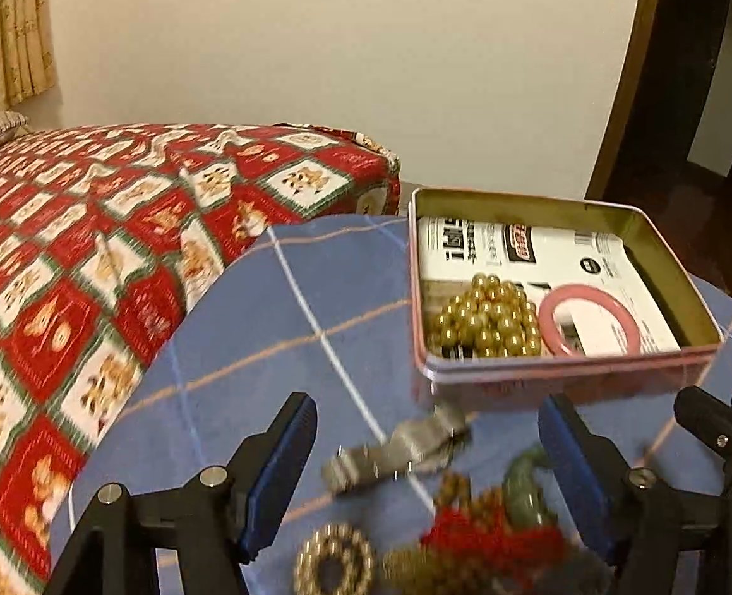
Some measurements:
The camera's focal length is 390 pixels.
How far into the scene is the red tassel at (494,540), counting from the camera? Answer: Estimated at 12.3cm.
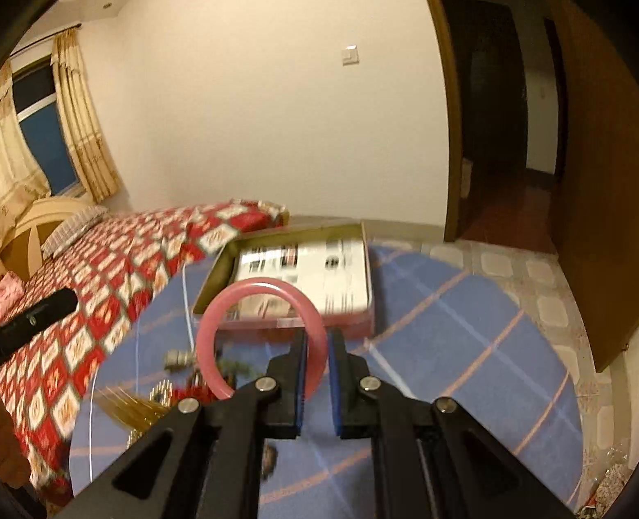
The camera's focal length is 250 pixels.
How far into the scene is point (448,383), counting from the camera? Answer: Estimated at 17.9cm.
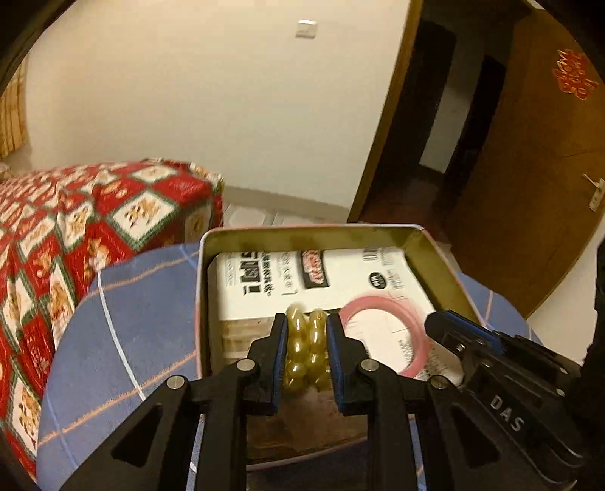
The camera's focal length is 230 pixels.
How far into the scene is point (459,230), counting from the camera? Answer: Estimated at 137.6cm.
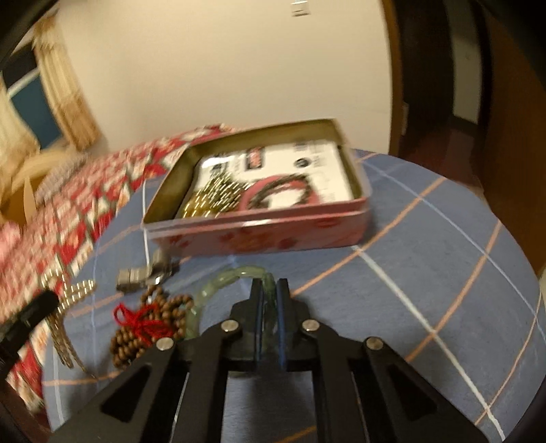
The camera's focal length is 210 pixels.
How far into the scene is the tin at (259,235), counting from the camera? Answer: Estimated at 16.0cm.
